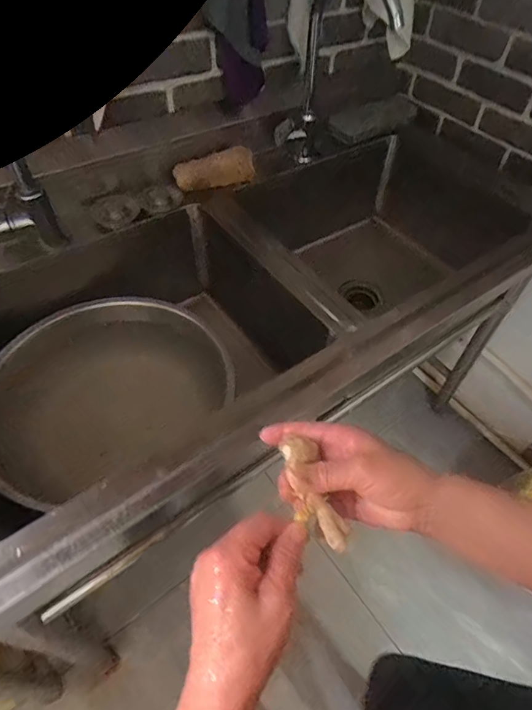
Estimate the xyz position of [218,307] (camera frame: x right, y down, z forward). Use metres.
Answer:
(-0.108, -0.109, 1.021)

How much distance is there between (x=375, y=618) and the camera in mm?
1145

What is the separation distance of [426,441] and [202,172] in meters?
1.078

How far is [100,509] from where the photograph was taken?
1.671ft

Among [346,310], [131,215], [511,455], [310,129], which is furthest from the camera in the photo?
[511,455]

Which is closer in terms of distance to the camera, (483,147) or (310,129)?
(310,129)

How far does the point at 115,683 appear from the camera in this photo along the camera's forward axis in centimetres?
102.4

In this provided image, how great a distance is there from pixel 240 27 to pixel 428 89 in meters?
0.664

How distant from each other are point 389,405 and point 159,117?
1.076 metres

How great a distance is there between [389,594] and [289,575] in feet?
3.374

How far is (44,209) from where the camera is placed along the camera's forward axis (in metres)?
0.718

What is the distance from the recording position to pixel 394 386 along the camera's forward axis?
149.3cm

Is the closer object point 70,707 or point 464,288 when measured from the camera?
point 70,707

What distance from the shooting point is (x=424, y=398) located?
150.9 cm

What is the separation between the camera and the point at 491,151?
107.4 centimetres

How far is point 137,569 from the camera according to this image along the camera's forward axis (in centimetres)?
112.3

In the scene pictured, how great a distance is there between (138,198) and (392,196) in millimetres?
900

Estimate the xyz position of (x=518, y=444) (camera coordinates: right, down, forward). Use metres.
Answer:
(0.772, 0.273, 1.360)

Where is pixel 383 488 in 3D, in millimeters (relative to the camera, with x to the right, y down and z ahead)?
(89, 100, 342)

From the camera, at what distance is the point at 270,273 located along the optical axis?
0.753 m

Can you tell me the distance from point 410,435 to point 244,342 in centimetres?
73.7

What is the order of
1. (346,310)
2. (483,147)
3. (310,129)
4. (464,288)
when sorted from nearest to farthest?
1. (346,310)
2. (310,129)
3. (483,147)
4. (464,288)
